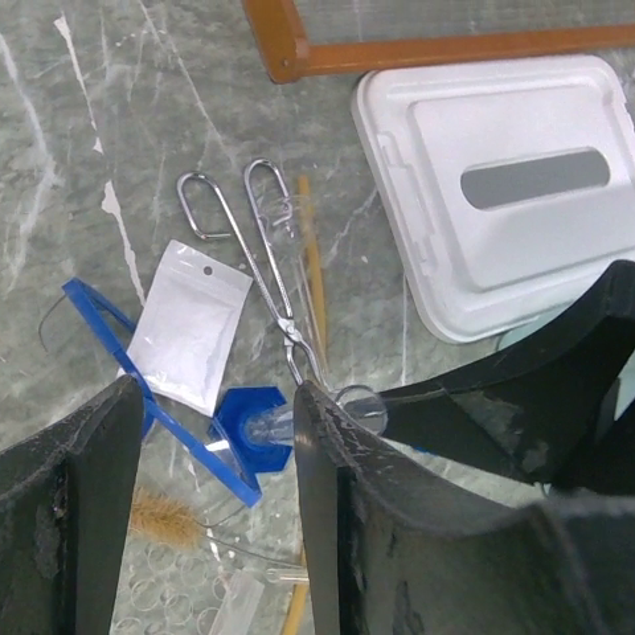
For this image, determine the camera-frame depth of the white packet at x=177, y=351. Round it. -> 34 cm.
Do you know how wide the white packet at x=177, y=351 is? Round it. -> 6 cm.
